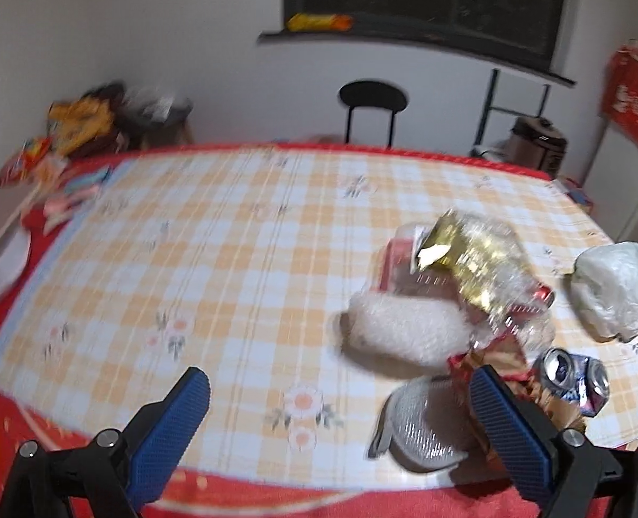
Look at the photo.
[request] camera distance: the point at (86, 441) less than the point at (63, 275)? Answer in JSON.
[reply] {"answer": true}
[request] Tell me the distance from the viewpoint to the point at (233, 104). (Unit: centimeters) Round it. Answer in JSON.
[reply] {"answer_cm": 128}
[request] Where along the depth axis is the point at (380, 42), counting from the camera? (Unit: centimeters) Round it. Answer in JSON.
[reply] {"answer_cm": 113}
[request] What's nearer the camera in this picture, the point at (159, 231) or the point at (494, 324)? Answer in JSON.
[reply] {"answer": "point at (494, 324)"}
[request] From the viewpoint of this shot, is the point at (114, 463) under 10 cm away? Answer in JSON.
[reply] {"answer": true}
